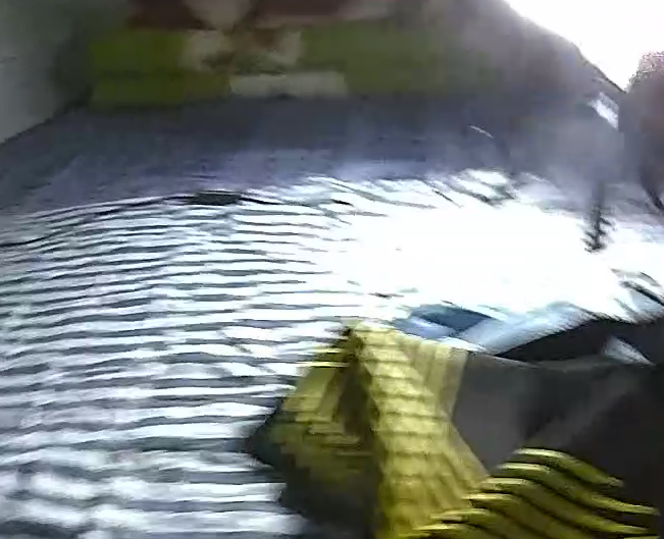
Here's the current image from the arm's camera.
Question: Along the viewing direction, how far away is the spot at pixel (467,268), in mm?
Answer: 523 millimeters, roughly.

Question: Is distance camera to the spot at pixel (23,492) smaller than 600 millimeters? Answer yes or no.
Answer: yes

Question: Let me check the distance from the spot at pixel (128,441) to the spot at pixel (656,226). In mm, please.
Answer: approx 540 millimeters

